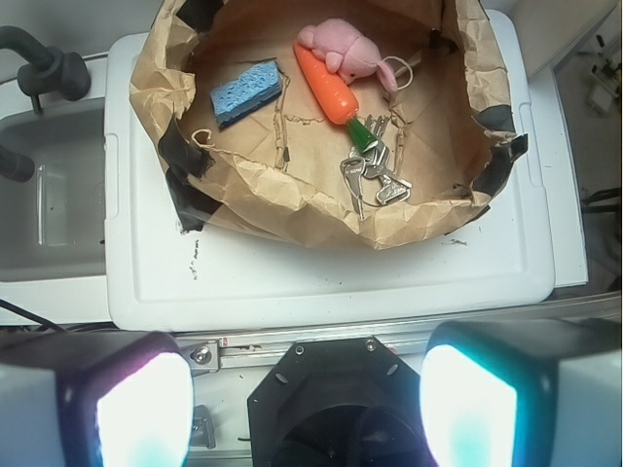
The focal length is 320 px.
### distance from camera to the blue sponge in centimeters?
28.7cm.

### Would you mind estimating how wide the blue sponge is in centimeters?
3.3cm.

